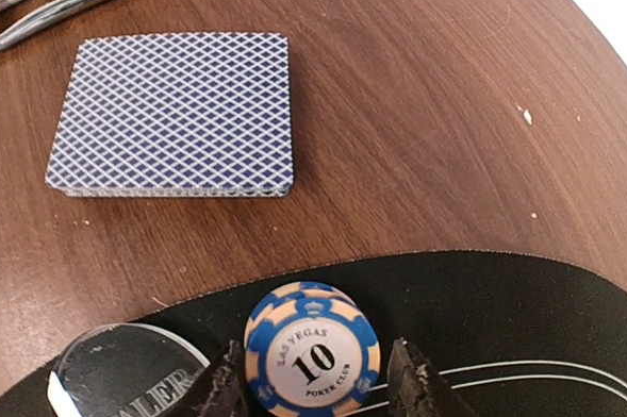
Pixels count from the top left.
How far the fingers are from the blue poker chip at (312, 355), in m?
0.003 meters

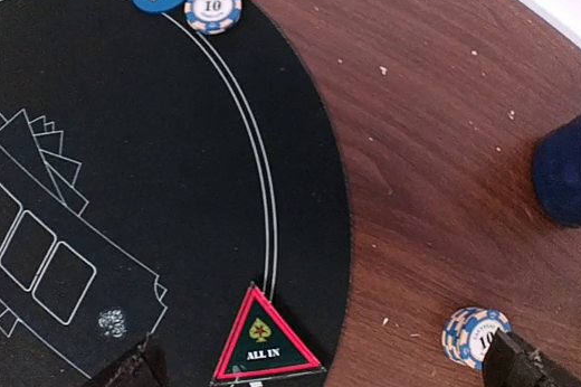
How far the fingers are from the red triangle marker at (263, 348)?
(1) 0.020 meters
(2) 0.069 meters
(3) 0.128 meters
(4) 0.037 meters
(3)

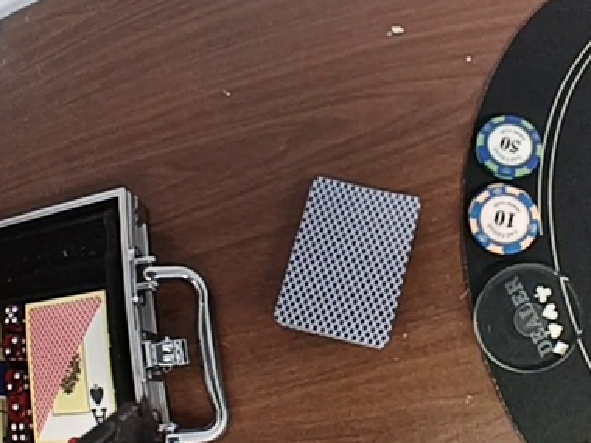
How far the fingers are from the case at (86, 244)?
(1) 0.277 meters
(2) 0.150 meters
(1)

